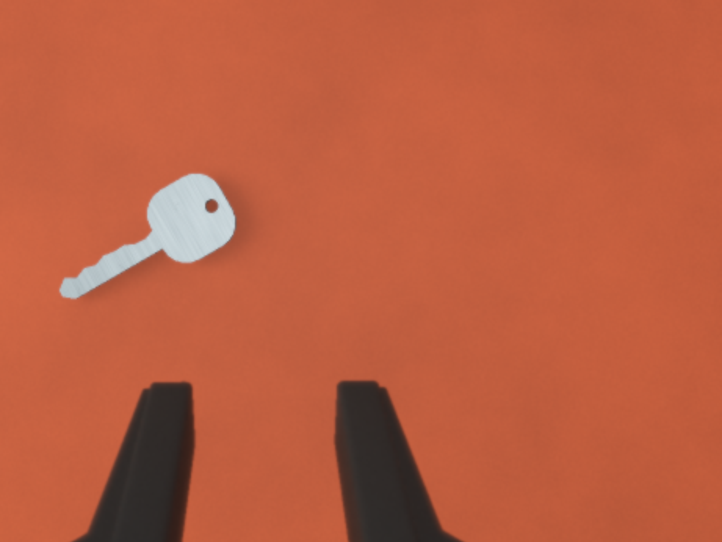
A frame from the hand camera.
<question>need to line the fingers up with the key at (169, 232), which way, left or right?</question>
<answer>I'm going with left.</answer>
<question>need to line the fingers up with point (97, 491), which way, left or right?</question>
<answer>I'm going with left.</answer>
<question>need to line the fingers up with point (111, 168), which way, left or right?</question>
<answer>I'm going with left.</answer>
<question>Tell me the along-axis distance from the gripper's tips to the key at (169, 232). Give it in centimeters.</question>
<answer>9.6cm.</answer>
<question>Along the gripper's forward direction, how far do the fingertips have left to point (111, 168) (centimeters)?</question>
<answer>That'd be 10.9cm.</answer>
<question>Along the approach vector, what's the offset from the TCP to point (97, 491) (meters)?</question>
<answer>About 0.069m.</answer>
